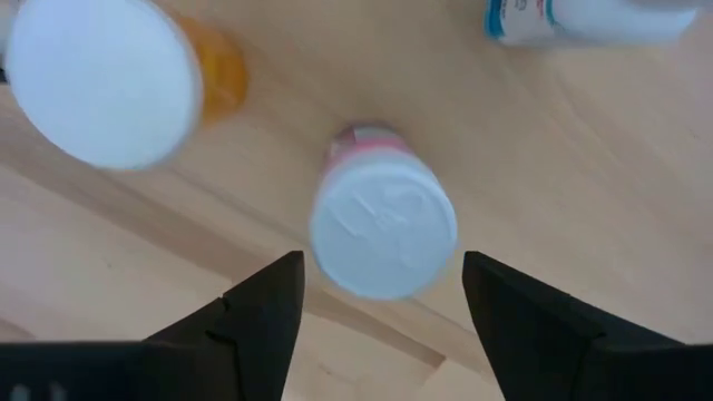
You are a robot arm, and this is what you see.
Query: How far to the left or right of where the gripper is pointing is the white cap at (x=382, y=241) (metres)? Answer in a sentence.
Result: The horizontal offset in the image from the tool tip to the white cap at (x=382, y=241) is 0.003 metres left.
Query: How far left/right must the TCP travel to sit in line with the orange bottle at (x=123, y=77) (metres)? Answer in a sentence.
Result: Seen from the wrist camera, the orange bottle at (x=123, y=77) is offset from the fingertips by 0.067 metres left.
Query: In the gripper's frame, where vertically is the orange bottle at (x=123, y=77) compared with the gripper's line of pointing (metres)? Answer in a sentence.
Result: Relative to where the jaws point in the wrist view, the orange bottle at (x=123, y=77) is 0.054 metres up.
